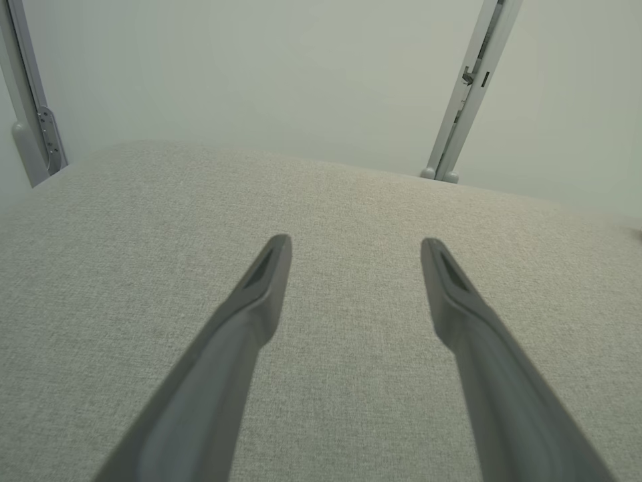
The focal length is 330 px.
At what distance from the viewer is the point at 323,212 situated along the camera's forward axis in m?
0.365

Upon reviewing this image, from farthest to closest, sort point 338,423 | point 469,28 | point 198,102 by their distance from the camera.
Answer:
1. point 198,102
2. point 469,28
3. point 338,423

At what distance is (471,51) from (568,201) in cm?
54.4

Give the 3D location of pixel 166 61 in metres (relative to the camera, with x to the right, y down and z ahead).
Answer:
(-0.349, -0.408, 0.740)

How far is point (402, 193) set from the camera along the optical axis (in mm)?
438

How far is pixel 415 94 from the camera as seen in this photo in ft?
2.488

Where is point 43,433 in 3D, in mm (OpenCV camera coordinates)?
(-152, 106, 184)

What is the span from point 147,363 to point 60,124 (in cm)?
91.0

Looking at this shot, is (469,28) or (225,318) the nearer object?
(225,318)

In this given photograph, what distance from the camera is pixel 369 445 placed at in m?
0.196

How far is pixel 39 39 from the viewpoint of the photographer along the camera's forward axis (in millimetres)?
711

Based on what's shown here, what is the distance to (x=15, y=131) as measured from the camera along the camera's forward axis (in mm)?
692

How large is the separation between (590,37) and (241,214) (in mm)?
881

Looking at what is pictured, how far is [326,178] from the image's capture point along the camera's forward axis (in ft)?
1.437

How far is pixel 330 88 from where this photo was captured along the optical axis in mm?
759

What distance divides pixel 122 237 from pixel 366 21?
26.02 inches

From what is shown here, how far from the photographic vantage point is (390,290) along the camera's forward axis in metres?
0.284

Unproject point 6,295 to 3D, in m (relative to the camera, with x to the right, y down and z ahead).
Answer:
(-0.229, 0.040, 0.245)

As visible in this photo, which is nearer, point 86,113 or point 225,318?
point 225,318

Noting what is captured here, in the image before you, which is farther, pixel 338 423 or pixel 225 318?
pixel 338 423

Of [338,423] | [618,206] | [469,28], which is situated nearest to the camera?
[338,423]

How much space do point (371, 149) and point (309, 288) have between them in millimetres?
655

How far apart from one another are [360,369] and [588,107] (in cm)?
93.7
